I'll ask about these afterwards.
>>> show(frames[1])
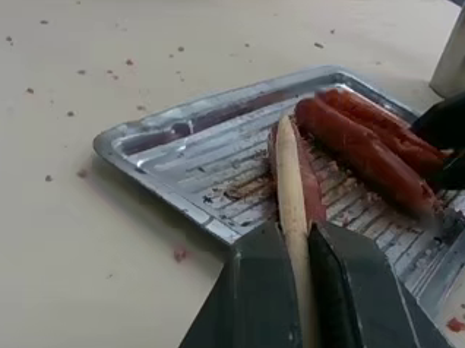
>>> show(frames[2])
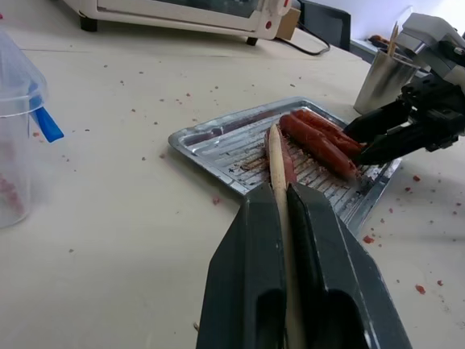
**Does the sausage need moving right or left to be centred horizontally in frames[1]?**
Left

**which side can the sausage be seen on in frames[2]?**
Right

